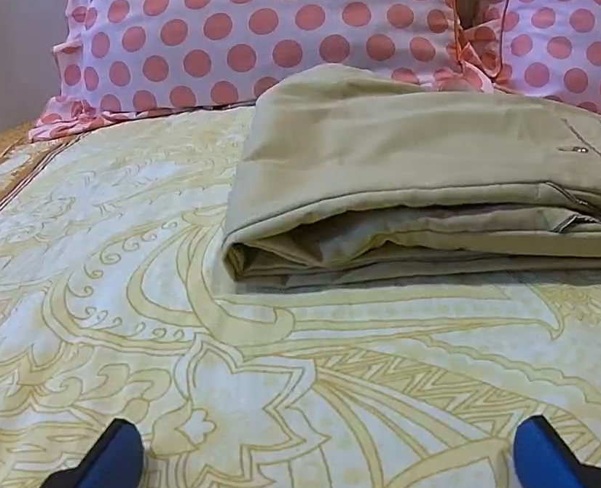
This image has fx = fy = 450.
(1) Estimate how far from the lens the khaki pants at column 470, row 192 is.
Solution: 6.5 inches
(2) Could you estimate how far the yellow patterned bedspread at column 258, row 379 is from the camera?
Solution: 5.3 inches
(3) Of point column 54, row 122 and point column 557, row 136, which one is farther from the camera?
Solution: Point column 54, row 122
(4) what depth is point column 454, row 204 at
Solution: 6.6 inches
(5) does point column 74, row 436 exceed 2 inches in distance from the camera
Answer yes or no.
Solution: Yes
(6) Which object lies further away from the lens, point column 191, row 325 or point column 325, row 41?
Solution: Point column 325, row 41
